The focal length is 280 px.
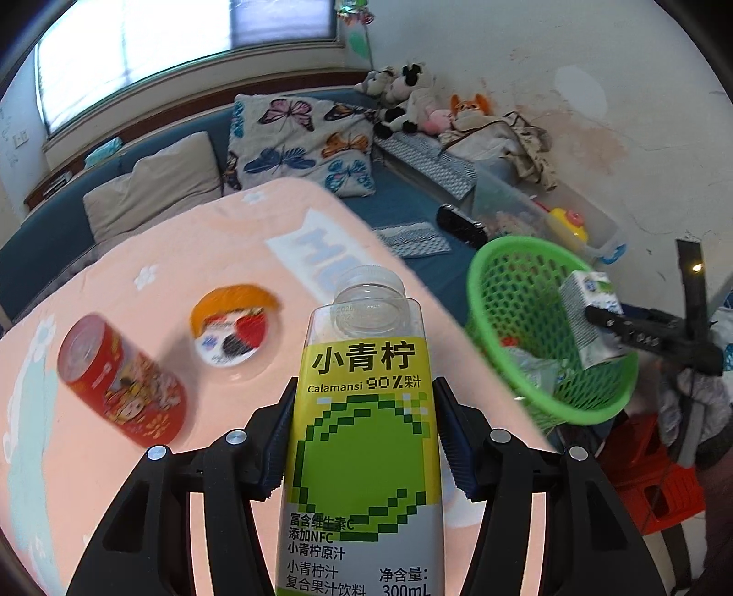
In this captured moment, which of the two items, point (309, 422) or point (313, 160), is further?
point (313, 160)

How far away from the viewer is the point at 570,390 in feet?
1.145

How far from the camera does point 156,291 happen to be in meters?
0.289

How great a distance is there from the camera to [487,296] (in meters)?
0.410

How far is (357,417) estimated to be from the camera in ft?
0.282

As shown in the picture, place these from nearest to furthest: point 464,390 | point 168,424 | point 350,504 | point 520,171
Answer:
point 350,504, point 168,424, point 464,390, point 520,171

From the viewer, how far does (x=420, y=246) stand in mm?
805

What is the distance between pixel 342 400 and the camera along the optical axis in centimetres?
9.1

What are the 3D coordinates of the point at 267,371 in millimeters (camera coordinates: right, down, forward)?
(-87, 53, 238)

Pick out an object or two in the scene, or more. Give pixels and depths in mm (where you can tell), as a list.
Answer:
- carton (579,311): 244 mm
- red crate (650,477)
- basket (499,284): 399 mm
- red can (119,380)
- pink table (206,239): 349 mm

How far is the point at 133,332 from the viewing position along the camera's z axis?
0.822 feet

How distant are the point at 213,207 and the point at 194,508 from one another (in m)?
0.424

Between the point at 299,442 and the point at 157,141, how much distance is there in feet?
4.086

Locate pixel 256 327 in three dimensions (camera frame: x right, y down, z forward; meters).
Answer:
(-0.099, 0.014, 0.244)

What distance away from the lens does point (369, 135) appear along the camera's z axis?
3.388 ft

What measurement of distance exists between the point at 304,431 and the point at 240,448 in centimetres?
2.3

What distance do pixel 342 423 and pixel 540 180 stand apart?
0.969 meters

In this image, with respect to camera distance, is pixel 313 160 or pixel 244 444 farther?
pixel 313 160
